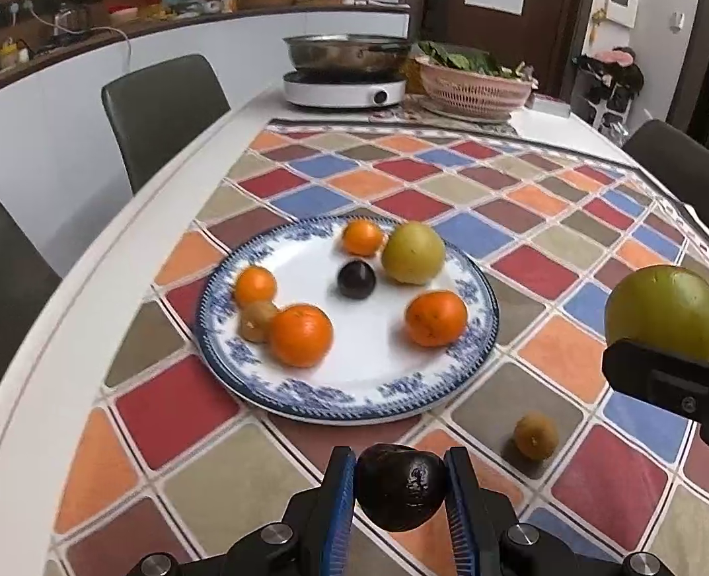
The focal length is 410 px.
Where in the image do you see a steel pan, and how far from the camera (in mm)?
[344, 74], 708 mm

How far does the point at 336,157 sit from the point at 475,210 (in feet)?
0.697

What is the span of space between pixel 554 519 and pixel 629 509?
0.053 m

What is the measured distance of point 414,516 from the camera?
9.4 cm

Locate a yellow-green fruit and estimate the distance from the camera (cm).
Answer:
(412, 251), 29.2 cm

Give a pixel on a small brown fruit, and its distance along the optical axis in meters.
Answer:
(256,322), 0.256 meters

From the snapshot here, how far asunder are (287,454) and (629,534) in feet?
0.667

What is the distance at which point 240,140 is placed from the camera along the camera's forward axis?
0.610m

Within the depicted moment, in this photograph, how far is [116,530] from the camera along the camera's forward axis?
0.164 m

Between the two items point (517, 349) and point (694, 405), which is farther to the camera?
point (517, 349)

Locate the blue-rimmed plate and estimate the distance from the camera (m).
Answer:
(297, 404), 0.218 m

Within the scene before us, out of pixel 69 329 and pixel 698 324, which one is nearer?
pixel 698 324

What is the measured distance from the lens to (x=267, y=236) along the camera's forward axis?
0.352 m

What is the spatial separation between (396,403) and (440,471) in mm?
120

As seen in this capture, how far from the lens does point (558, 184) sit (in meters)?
0.522

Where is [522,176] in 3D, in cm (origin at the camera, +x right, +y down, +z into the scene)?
(23.0, -16.5, 52.6)

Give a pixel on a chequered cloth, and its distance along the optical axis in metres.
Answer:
(536, 192), 0.486 metres

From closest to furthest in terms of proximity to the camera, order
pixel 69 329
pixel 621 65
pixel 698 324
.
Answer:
pixel 698 324 < pixel 69 329 < pixel 621 65

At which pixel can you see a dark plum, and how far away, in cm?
(400, 487), 9.5 cm

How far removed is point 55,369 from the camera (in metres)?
0.252

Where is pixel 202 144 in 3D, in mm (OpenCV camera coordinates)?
(-253, -244, 615)

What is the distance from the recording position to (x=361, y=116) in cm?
71.7

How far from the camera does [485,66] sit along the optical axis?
0.782 m
